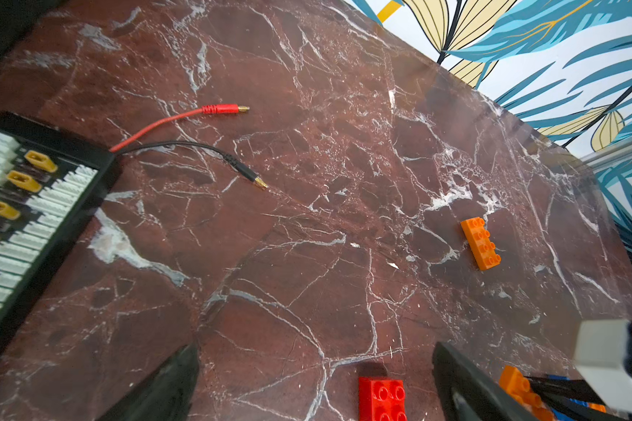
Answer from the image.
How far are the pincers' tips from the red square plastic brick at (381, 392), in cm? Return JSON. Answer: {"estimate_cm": 13.7}
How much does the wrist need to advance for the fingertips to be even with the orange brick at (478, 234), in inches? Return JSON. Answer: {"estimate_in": 8.4}
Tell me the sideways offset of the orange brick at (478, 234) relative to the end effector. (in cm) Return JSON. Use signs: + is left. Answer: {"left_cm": -21.7}
